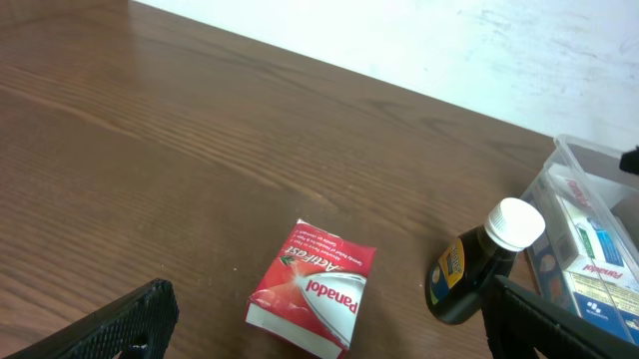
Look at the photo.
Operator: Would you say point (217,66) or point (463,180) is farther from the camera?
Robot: Point (217,66).
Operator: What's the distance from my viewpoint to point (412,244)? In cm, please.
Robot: 31.8cm.
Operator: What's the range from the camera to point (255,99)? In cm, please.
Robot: 45.6cm.
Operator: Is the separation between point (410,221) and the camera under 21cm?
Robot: Nope.
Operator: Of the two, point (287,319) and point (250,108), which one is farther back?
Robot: Point (250,108).
